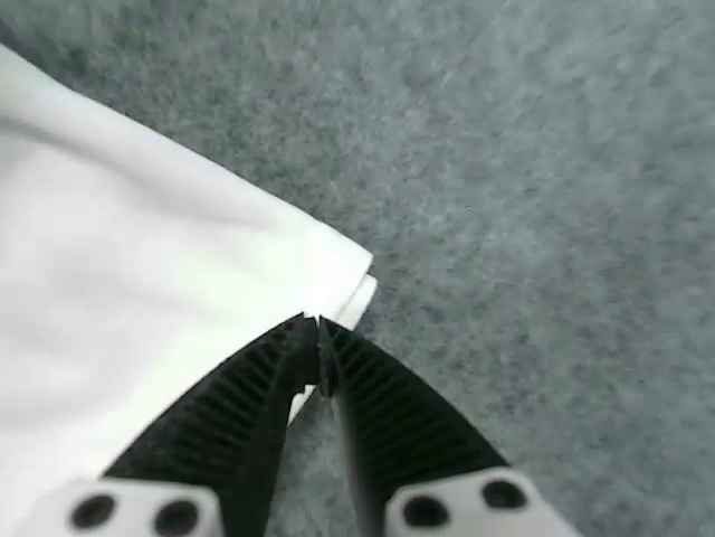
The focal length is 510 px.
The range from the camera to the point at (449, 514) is 7.4 centimeters.
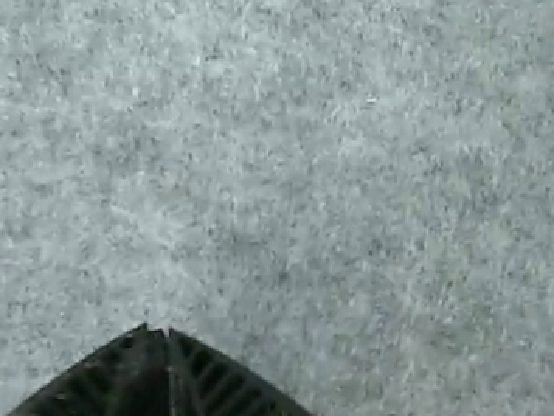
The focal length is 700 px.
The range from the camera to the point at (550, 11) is 18.9 centimeters.
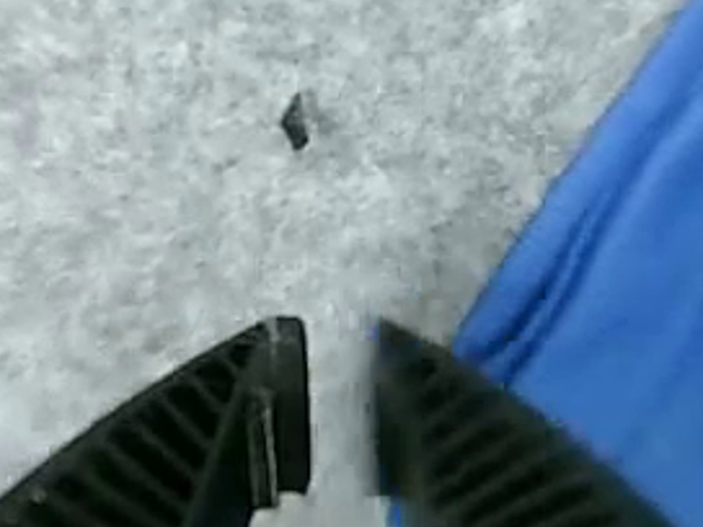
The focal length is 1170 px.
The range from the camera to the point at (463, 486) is 10.4 centimeters.
